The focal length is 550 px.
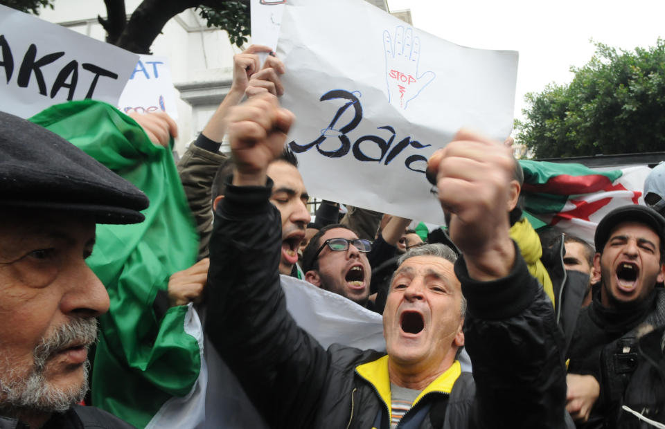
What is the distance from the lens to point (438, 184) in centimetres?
110

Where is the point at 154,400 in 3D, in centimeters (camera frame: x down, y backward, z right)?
(56, -167, -54)

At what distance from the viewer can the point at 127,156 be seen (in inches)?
71.8

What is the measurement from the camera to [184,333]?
5.29ft

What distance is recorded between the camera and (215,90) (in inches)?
429

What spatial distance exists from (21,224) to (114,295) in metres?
0.49

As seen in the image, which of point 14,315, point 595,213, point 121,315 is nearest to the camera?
point 14,315

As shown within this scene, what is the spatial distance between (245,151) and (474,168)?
64cm

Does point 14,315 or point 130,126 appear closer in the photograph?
point 14,315

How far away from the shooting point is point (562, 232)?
2.98 meters

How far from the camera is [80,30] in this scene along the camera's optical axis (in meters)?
15.3

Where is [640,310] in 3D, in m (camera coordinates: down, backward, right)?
(0.43, -2.48, 1.38)

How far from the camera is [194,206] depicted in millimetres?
2223

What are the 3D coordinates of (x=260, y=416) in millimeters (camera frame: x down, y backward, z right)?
(722, -1971, -256)

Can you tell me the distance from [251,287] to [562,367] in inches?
34.6

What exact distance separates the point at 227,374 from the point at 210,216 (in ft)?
2.17

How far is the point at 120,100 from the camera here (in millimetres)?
3375

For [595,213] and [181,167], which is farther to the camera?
[595,213]

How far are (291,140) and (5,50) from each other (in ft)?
4.36

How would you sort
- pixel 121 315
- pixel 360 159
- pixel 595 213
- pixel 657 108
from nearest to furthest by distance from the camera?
pixel 121 315, pixel 360 159, pixel 595 213, pixel 657 108

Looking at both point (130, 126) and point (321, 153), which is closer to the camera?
point (130, 126)

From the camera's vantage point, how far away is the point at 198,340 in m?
1.63

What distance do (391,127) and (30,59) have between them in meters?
1.69
